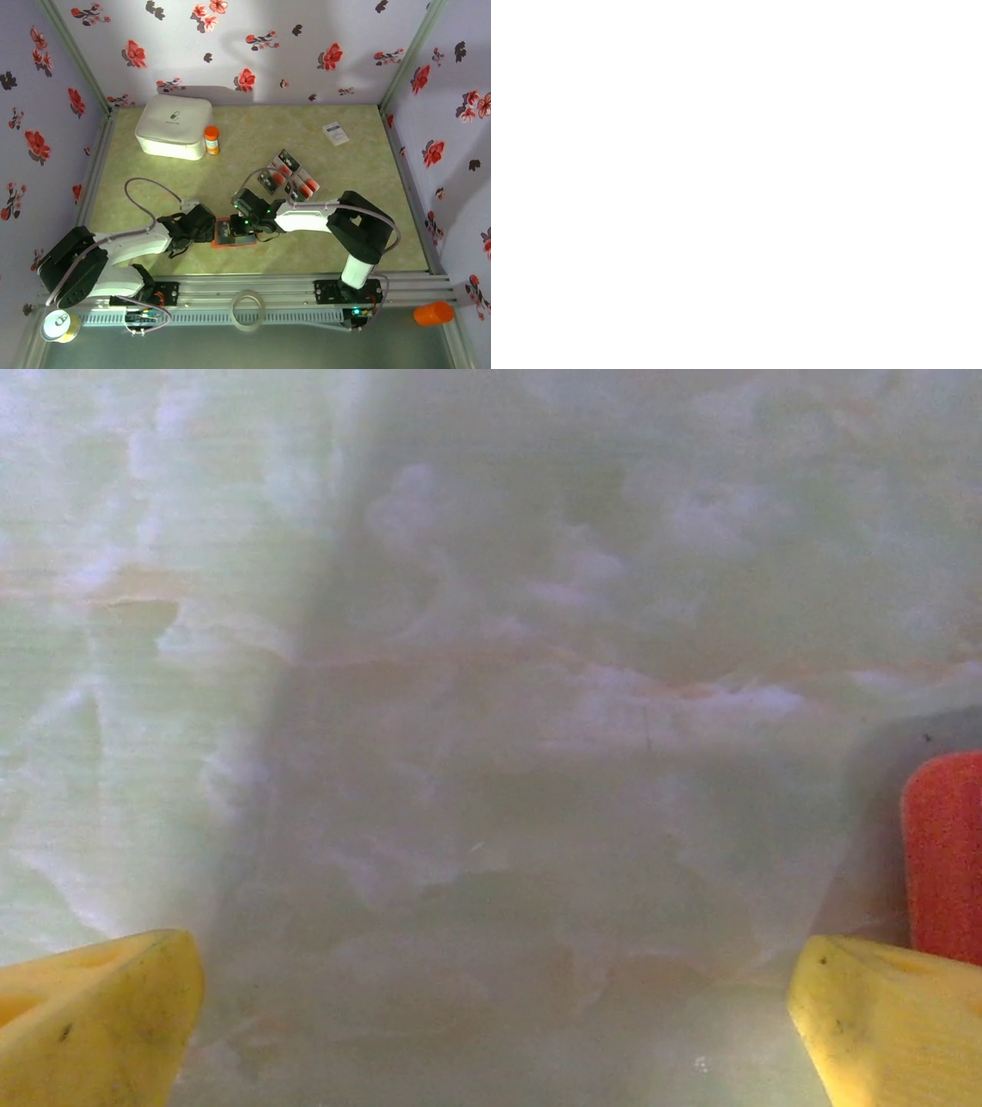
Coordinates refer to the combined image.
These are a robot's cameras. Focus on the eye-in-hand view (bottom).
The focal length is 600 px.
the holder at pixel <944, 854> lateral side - Right
